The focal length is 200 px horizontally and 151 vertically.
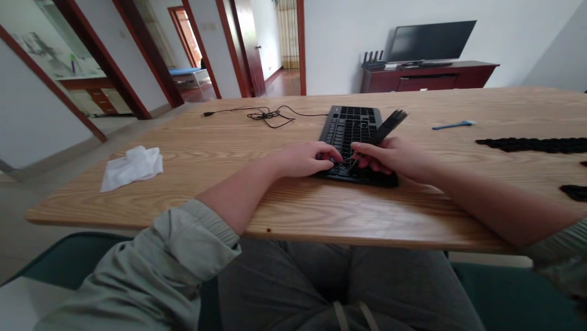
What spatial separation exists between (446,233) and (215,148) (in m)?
0.452

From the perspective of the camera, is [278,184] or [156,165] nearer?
[278,184]

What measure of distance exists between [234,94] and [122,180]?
2524 mm

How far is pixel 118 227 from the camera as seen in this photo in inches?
12.06

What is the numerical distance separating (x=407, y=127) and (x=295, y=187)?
376mm

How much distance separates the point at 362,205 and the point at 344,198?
0.086 ft

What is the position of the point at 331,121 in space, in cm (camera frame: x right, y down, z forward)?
(9.9, -15.3, 51.9)

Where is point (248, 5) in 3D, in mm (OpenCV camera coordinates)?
(-553, -2586, 2133)

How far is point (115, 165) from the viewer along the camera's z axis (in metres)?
0.423

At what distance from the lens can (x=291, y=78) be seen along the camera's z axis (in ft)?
17.962

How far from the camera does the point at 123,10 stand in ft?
5.765

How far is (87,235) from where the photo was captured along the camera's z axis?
0.679 metres

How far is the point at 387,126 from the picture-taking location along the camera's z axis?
12.48 inches

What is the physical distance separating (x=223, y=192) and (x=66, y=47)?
392.3 cm

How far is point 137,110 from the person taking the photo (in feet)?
7.919

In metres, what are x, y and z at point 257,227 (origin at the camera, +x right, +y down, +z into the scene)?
(-0.050, 0.110, 0.286)

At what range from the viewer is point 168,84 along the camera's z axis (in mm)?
2587

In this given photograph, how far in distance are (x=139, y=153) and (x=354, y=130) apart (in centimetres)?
51.5

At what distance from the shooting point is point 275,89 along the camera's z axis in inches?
185.19
